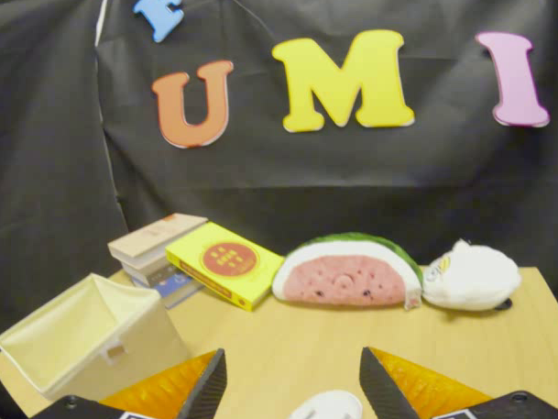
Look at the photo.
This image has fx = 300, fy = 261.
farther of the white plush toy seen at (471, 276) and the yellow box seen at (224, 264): the yellow box
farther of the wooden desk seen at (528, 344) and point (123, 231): point (123, 231)
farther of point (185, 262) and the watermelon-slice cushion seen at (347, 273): point (185, 262)
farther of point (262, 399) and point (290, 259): point (290, 259)
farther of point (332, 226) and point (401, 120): point (332, 226)
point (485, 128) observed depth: 22.7 inches
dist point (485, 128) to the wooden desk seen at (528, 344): 22.5 inches
